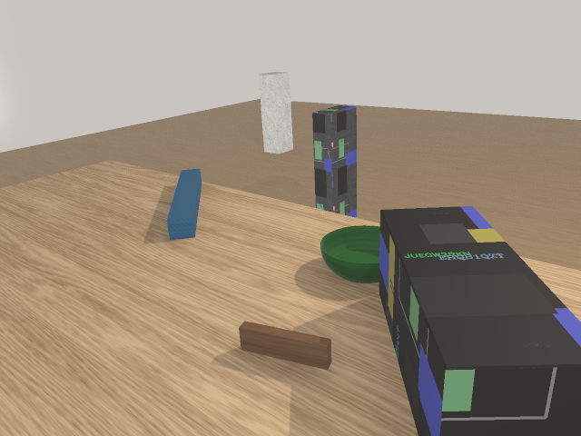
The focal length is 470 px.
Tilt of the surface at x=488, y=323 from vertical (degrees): 90°
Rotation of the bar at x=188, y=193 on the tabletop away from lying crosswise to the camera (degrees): 82°
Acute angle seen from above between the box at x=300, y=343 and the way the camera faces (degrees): 66°
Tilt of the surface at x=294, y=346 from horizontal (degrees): 90°
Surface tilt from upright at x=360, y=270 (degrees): 9°
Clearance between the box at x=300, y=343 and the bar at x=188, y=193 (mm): 201 mm
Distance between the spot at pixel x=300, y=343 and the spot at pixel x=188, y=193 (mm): 321 mm
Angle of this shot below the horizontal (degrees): 22°
